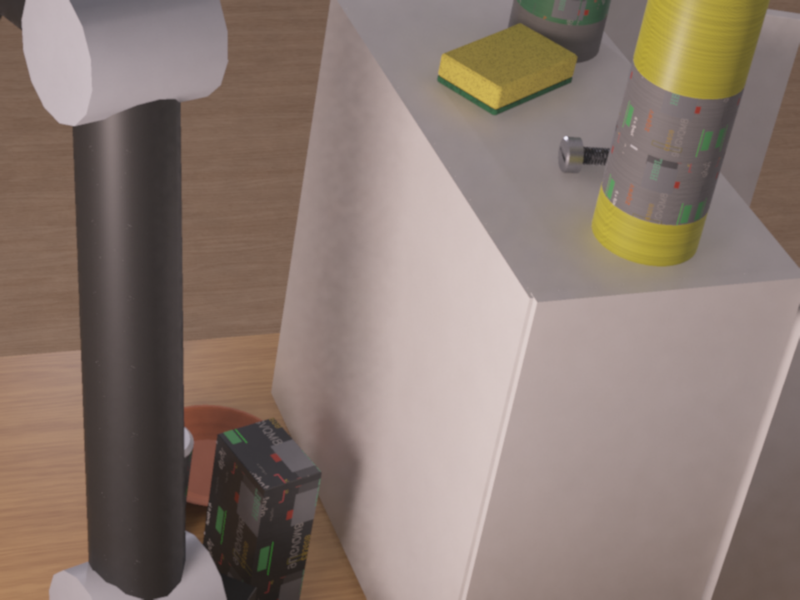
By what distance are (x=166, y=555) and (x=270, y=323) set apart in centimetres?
192.2

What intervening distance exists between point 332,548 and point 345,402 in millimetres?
152

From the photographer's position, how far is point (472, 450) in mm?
1691

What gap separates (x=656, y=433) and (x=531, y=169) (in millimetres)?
244

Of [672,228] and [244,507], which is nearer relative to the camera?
[672,228]

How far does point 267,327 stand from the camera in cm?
358.2

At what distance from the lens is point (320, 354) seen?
6.672 ft

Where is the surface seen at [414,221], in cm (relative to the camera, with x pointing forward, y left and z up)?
(176.9, -1.3, 6.8)

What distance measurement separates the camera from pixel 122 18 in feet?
4.757

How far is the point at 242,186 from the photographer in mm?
3931

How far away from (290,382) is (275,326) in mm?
1461

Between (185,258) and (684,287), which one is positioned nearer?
(684,287)

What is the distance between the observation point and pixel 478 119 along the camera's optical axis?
176.8cm

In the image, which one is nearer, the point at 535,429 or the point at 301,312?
the point at 535,429

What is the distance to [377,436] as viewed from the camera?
6.231 ft

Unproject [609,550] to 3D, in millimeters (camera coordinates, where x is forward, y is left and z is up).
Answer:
(1768, -181, -216)

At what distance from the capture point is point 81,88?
57.36 inches
